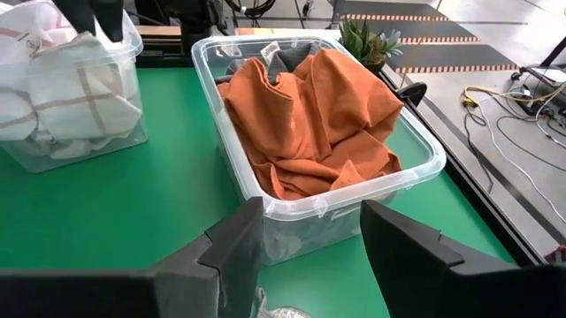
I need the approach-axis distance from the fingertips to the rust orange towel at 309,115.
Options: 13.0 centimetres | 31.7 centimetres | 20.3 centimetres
20.3 centimetres
